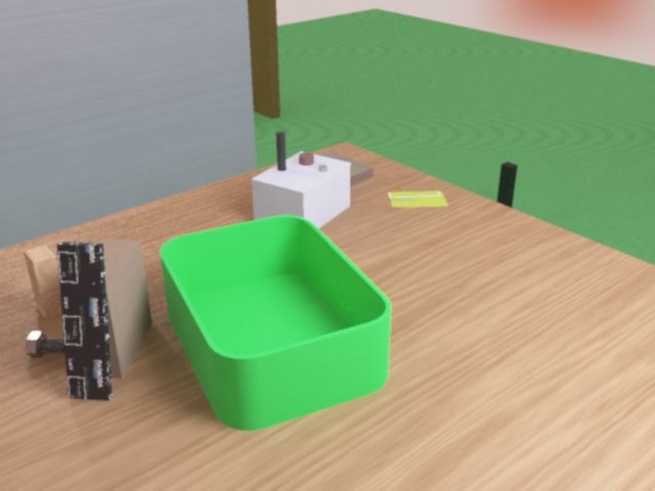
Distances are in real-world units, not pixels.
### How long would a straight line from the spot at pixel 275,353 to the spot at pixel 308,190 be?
about 38.5 cm

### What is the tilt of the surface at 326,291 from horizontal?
about 89 deg

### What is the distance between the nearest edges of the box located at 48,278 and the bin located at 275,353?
about 12.0 cm

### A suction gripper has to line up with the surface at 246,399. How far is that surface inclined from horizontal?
about 90 deg

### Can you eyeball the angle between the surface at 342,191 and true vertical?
about 0 deg

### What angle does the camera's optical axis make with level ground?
about 29 deg

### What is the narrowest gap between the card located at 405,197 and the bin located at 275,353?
about 24.3 cm

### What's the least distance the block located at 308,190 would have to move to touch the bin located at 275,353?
about 9.8 cm

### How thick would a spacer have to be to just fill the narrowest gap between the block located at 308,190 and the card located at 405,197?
about 6.5 cm

